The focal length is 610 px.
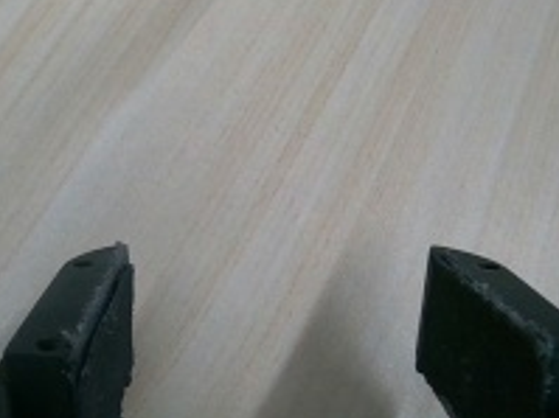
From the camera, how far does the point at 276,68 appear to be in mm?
146

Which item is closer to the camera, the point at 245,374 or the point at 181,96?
the point at 245,374

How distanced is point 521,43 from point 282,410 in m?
0.113

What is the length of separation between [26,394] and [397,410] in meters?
0.074

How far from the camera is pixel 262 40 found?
0.488 ft

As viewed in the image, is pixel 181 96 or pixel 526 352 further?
pixel 181 96

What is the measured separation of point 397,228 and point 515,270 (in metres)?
0.027

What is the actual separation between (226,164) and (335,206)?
2.5cm

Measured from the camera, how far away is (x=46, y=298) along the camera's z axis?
76 mm

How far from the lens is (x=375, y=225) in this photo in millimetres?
132

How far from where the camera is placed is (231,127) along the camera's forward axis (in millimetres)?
136

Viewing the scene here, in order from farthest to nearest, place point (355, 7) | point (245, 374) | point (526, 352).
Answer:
point (355, 7)
point (245, 374)
point (526, 352)

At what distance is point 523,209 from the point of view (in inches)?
5.57

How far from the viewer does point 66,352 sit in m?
0.065

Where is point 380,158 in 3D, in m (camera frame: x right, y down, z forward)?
(0.022, -0.011, 0.140)

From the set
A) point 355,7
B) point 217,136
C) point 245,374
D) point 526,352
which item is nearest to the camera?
point 526,352

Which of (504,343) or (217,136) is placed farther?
(217,136)

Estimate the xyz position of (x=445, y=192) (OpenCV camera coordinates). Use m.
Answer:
(0.036, -0.003, 0.139)

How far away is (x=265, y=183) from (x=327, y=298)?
0.092ft

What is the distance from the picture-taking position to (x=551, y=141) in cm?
15.1

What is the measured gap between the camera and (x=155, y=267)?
0.389 feet

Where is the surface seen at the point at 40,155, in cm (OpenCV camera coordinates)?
(-5.0, -1.1, 12.4)
